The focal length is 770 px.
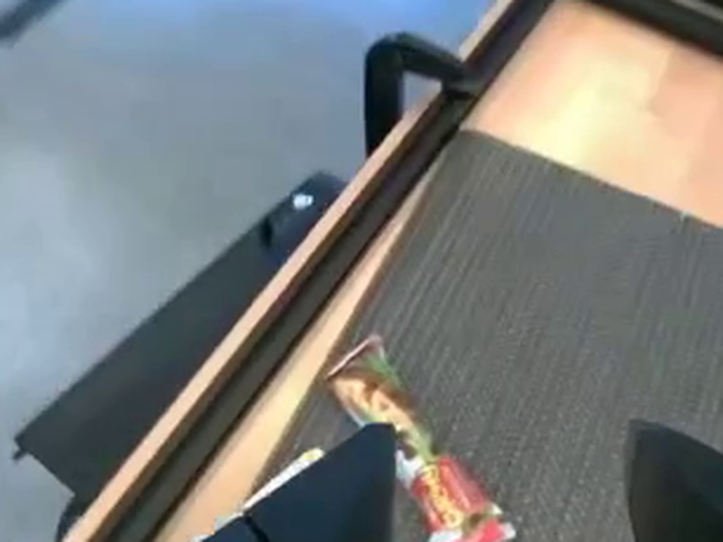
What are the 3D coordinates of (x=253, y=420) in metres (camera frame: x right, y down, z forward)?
(-0.055, 0.078, 0.401)

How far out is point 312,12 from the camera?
5.928 feet

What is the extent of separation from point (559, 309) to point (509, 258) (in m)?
0.045

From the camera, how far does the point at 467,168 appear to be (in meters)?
0.497

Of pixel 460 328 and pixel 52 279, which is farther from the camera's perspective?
pixel 52 279

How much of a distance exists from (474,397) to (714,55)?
0.338 m

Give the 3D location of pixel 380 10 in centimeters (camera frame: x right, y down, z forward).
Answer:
(5.0, -59.8, 180.9)

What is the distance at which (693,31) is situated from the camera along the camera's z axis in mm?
552

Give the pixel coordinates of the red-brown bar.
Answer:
[422,467]

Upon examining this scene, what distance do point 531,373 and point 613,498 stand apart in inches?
3.16

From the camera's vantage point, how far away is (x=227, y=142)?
5.218ft

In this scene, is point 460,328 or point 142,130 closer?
point 460,328

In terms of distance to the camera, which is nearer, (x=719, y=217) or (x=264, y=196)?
(x=719, y=217)

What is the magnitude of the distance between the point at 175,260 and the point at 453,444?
111.2 centimetres

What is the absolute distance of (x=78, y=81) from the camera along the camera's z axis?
1.698 metres

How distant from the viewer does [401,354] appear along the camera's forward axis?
0.423m

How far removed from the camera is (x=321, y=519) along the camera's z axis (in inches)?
2.89

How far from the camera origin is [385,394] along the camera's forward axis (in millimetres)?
397
